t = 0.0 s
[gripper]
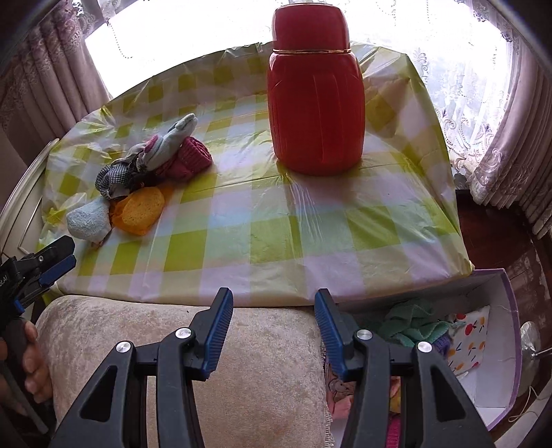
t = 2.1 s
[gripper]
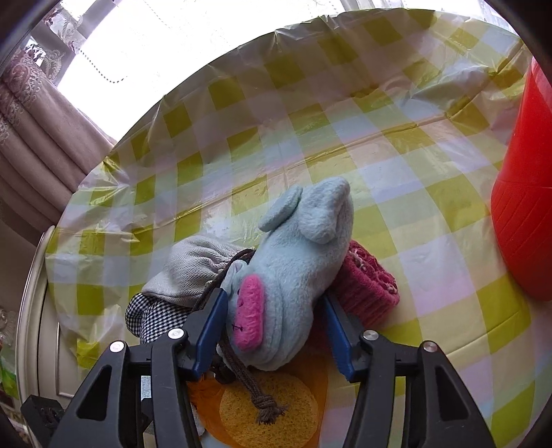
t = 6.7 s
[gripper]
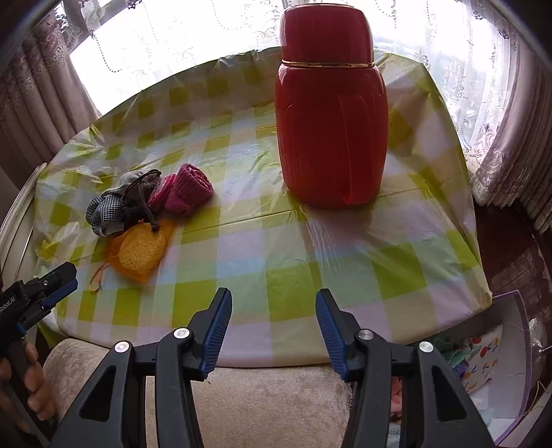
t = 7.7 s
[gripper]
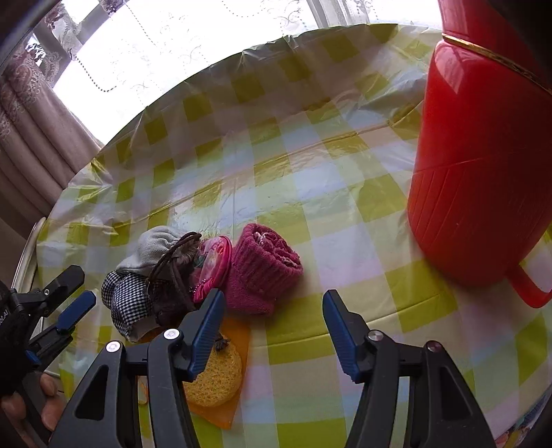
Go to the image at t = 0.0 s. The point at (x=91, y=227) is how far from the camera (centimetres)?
Looks like 27.0 cm.
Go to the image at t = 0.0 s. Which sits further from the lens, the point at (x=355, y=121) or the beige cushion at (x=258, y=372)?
The point at (x=355, y=121), it's more distant.
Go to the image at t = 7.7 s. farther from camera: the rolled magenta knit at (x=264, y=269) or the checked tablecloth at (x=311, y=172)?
The checked tablecloth is the farther one.
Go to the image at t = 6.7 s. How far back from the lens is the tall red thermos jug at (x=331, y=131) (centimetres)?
16.9 cm.
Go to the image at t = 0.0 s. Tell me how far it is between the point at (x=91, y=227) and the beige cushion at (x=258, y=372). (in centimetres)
roughly 35.5 cm
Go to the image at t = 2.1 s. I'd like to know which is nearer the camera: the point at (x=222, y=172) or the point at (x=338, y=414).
The point at (x=338, y=414), by the look of it.
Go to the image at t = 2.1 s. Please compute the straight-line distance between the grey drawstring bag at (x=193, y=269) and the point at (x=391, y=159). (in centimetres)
23.1 cm
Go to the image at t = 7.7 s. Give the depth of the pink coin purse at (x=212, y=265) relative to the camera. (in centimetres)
It's about 18.7 cm away.
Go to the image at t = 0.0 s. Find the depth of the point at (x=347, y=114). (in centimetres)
The point at (x=347, y=114) sits about 19.8 cm away.
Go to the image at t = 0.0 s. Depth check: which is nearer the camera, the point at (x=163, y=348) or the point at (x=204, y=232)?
It looks like the point at (x=163, y=348) is nearer.
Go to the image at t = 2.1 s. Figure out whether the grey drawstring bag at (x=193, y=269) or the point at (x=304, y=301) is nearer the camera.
the point at (x=304, y=301)
